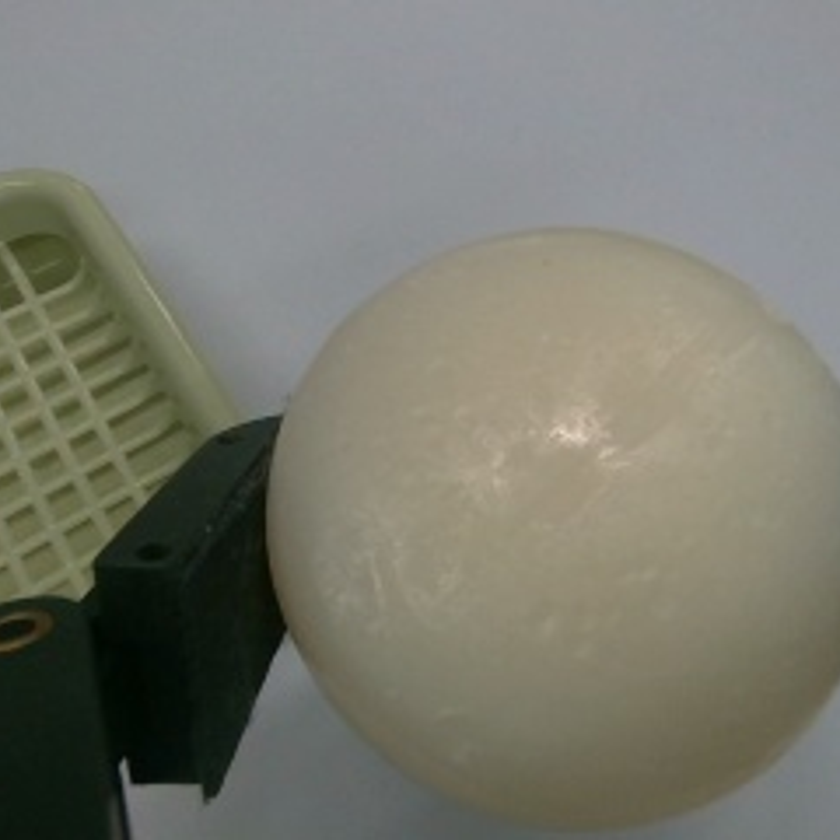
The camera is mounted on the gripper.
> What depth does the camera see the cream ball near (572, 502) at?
Roughly 68 mm.
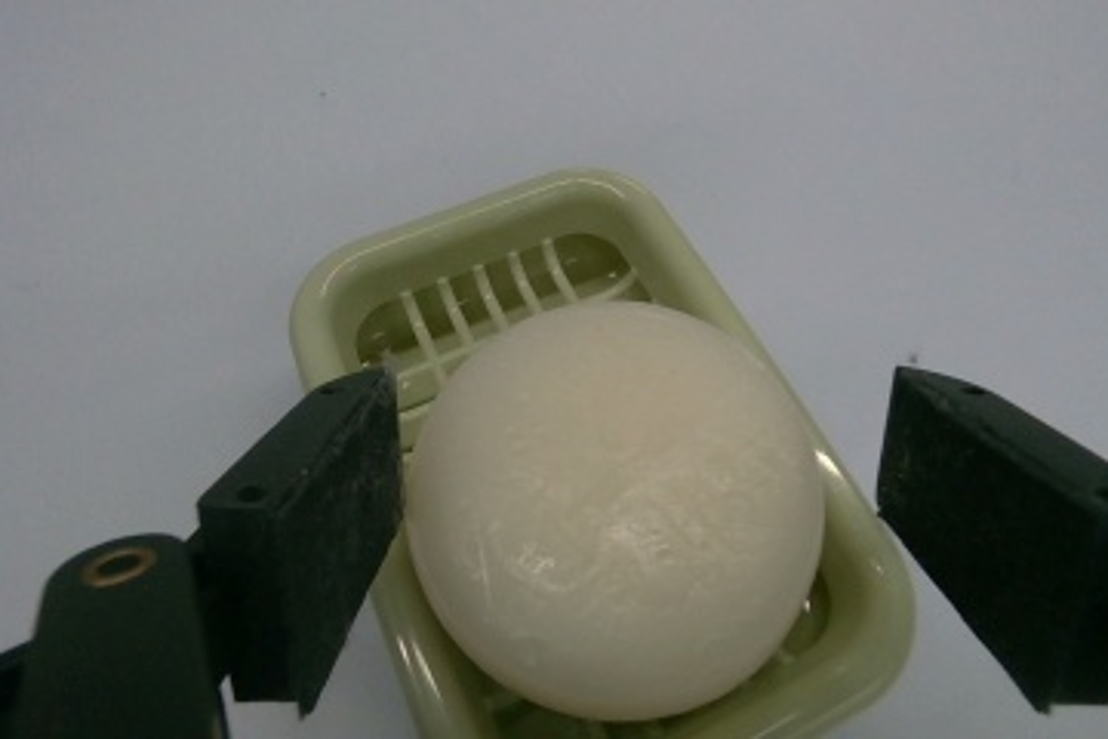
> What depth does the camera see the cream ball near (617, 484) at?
Roughly 99 mm.
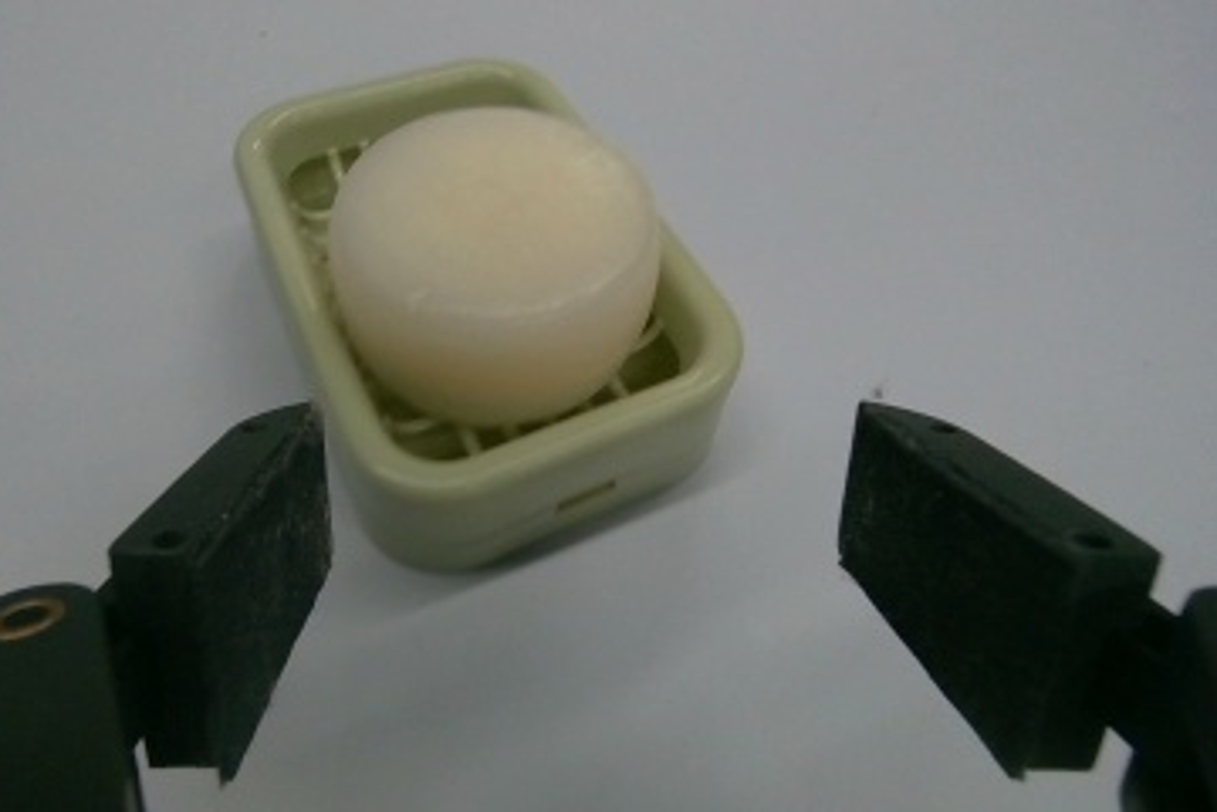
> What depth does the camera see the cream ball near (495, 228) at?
Roughly 137 mm.
